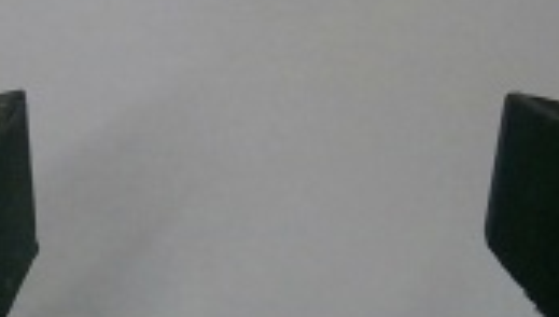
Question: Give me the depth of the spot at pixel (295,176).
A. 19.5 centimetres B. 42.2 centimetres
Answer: A

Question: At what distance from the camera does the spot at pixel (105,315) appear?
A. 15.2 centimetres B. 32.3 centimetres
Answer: A

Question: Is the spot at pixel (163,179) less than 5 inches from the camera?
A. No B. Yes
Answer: A

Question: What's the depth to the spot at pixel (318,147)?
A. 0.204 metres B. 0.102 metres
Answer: A

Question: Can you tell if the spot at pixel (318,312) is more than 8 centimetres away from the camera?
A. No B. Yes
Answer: B

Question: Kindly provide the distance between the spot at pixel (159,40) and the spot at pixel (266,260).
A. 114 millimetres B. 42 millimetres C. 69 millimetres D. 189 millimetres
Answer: C

